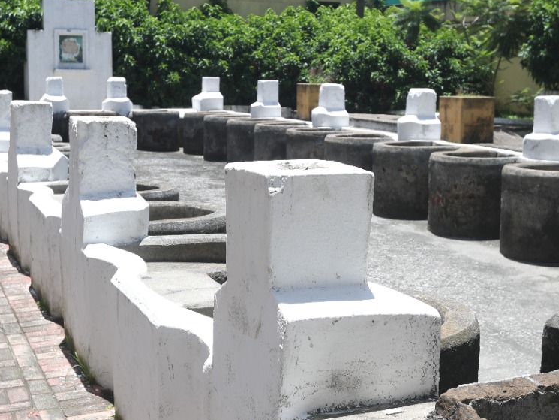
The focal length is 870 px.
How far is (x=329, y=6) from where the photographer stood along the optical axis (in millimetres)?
30179

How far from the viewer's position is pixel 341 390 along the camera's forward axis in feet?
8.51

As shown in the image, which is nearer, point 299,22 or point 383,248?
point 383,248

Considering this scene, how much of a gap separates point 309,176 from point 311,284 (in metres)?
0.33

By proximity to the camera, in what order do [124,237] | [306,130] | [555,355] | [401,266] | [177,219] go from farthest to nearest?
[306,130]
[401,266]
[177,219]
[124,237]
[555,355]

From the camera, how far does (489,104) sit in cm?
1427

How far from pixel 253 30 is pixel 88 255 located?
2047 cm

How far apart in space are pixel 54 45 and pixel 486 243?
50.0 ft

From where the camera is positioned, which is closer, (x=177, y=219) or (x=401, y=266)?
(x=177, y=219)

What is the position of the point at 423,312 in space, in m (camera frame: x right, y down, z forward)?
(0.44, 0.31, 2.67)

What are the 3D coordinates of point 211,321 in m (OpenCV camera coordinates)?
(-0.27, 0.45, 3.51)

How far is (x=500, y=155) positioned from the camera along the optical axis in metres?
9.99

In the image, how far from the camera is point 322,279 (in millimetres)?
2655

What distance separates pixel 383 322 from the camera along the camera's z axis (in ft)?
8.53

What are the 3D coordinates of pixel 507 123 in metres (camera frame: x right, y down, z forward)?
(5.48, -2.07, 20.81)

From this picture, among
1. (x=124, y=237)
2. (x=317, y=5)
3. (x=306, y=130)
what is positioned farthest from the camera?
(x=317, y=5)

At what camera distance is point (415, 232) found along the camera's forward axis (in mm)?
9608

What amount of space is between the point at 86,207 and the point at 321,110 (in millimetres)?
9915

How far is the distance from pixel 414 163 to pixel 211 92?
9517 millimetres

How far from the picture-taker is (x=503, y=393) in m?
2.68

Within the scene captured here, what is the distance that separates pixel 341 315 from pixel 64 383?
2921 mm

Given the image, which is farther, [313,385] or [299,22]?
[299,22]

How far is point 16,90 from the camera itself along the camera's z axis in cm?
2280
